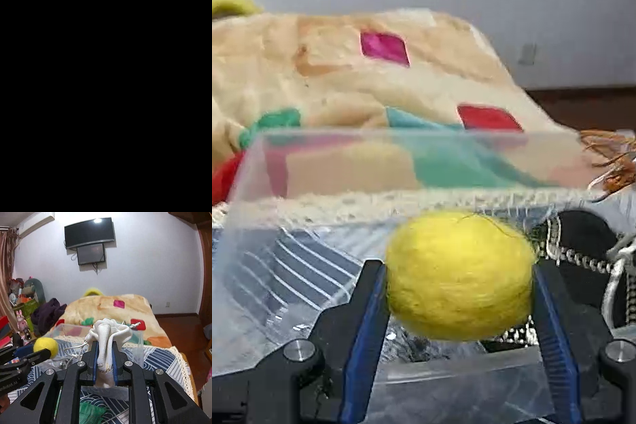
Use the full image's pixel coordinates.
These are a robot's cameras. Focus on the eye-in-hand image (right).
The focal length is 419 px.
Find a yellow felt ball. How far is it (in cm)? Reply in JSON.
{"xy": [459, 274], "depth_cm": 9.7}
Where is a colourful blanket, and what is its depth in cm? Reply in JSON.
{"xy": [326, 87], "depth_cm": 57.5}
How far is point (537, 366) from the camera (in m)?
0.129
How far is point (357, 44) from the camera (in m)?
0.683
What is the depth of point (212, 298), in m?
0.123
